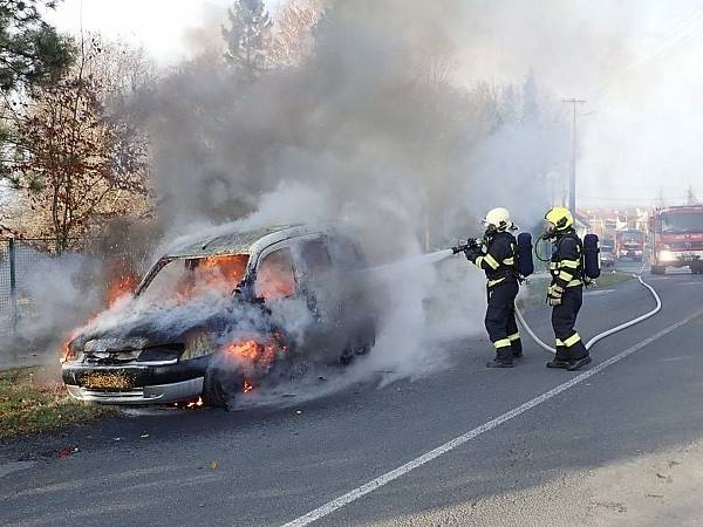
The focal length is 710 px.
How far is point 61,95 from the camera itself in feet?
41.0

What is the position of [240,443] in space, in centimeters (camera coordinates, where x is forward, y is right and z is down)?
(540, -85, 138)

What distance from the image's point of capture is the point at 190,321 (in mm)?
6437

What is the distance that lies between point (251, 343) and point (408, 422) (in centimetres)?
179

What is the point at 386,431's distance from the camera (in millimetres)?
5548

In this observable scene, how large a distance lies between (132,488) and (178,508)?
56 centimetres

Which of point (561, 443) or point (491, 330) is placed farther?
point (491, 330)

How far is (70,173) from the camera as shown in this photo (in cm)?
1240

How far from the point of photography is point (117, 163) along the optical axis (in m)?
12.7

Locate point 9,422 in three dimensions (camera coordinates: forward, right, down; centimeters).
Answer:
(639, -313, 146)

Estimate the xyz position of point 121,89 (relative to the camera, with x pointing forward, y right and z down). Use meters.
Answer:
(13.38, -4.40, -3.33)

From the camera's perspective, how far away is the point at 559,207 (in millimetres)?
8371

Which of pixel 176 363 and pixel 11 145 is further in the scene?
pixel 11 145

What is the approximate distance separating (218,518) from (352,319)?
459 cm

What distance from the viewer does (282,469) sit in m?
4.71

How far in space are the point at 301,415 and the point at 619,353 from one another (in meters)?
4.50

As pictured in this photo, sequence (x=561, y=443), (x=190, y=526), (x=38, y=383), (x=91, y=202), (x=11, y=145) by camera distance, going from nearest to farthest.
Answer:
(x=190, y=526) < (x=561, y=443) < (x=38, y=383) < (x=11, y=145) < (x=91, y=202)

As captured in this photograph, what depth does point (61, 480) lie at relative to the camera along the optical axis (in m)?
4.70

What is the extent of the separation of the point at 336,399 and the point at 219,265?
1963mm

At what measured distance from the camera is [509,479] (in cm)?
437

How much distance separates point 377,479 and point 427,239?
8.24 m

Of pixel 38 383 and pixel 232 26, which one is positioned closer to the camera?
pixel 38 383

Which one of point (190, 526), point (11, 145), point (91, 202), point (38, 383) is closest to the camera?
point (190, 526)
